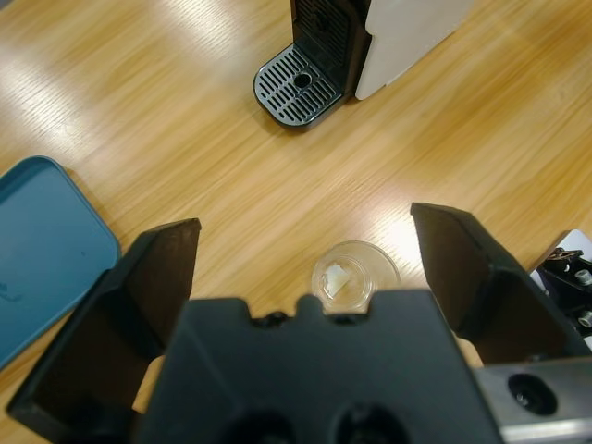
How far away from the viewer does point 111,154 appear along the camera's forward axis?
0.31m

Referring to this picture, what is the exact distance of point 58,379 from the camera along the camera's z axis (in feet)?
0.19

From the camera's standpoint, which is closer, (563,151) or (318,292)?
(318,292)

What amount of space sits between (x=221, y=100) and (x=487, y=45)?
1.117ft

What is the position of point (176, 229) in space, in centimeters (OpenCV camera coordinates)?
(-4.7, -0.4, 10.3)

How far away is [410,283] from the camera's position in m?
0.30

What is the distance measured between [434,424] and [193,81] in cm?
38.8

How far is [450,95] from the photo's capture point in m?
0.33

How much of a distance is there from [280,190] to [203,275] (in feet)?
0.42

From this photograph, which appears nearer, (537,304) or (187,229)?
(537,304)

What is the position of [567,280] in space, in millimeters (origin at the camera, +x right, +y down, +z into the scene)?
(273, 42, 277)

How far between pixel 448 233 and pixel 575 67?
0.46 m

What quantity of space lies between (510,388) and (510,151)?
372mm

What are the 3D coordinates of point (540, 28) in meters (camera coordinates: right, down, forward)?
(0.317, -0.282, 0.348)

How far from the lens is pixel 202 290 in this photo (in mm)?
299

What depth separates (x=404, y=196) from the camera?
316 mm

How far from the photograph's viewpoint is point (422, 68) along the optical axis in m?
0.34

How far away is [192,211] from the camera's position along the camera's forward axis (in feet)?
1.01

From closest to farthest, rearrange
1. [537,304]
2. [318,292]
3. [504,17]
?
[537,304] < [318,292] < [504,17]

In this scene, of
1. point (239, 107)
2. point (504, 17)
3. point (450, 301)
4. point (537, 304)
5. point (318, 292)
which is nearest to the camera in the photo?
point (537, 304)

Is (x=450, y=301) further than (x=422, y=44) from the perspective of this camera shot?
No

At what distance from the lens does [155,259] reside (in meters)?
0.09

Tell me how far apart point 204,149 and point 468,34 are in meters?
0.36
